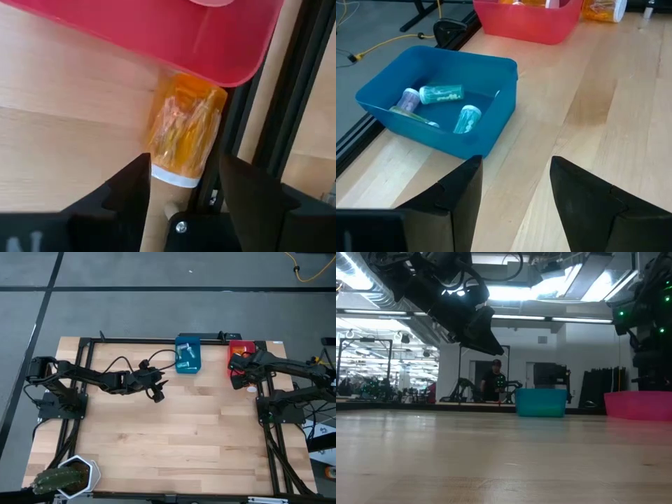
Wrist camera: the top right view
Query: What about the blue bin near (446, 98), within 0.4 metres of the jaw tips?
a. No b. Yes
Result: b
